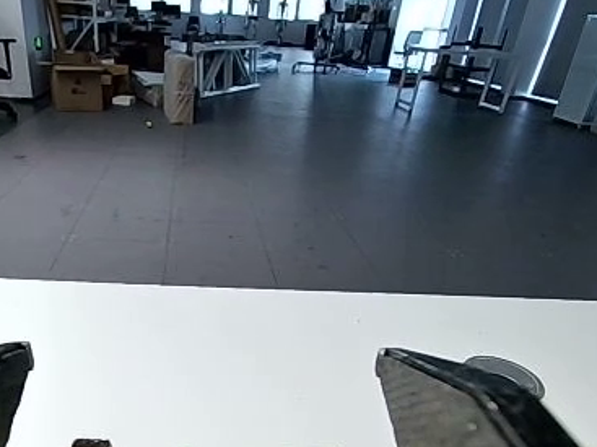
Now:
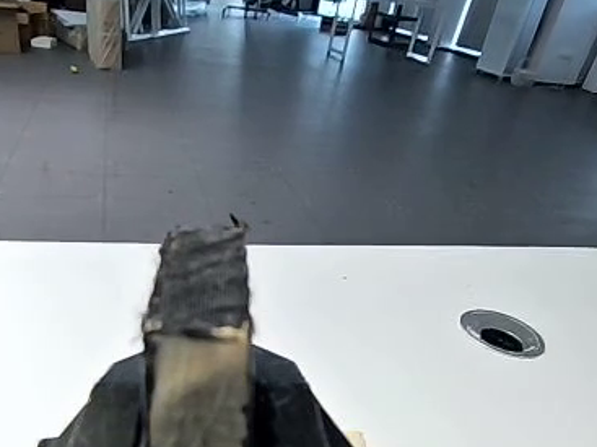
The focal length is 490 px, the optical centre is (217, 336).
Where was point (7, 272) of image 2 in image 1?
[65, 306]
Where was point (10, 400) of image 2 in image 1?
[56, 408]
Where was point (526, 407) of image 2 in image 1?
hidden
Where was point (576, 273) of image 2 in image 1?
out of view
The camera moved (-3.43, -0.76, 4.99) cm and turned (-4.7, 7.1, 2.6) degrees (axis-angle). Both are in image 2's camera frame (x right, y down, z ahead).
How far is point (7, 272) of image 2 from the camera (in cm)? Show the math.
Same point in image 1: (65, 306)
Lens distortion: small
Corrected for the turn = (65, 306) rotated by (4.7, -7.1, -2.6) degrees = (-8, 272)
Shift in x = -8 - 7 = -15 px
Pixels from centre = -8 - 217 = -225 px
Depth = (focal length * move right - pixels from centre * move ahead) / shift = (490 * (-3.43) - (-225) * 4.99) / (-15) = (-1680.7 - (-1122.75)) / (-15) = -557.95 / (-15) = 37.2 cm
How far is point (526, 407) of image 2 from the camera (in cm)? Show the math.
Same point in image 1: hidden, so can't triangulate
Estimated depth ≈ 30.8 cm
